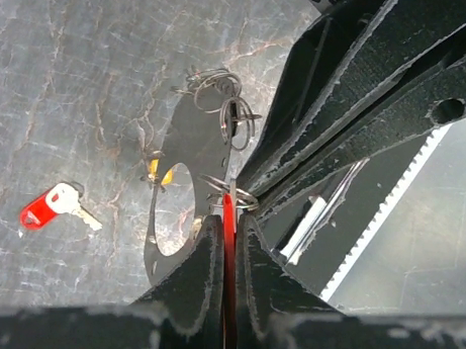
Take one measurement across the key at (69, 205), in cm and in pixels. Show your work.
Actual size ≈ 5.2 cm
Edges: (52, 188), (94, 230)
Size in pixels = √((94 − 52)² + (230 − 188)²) = 59 px
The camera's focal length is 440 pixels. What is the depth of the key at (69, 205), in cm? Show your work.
Distance = focal length × actual size / size in pixels = 440 × 5.2 / 59 = 38.8 cm
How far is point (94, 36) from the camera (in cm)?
36.6
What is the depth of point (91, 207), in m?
0.39
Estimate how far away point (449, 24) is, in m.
0.11
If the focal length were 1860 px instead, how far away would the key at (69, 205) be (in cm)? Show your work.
Distance = focal length × actual size / size in pixels = 1860 × 5.2 / 59 = 163.9 cm
